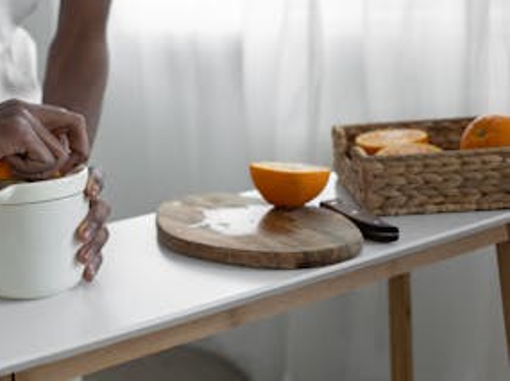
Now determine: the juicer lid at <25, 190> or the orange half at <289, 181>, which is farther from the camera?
The orange half, I'd say.

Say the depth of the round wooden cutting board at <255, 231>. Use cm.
The round wooden cutting board at <255, 231> sits about 144.7 centimetres away.

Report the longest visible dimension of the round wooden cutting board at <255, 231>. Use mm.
Estimated 197 millimetres.

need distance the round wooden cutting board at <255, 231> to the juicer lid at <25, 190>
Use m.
Best guess: 0.274 metres.

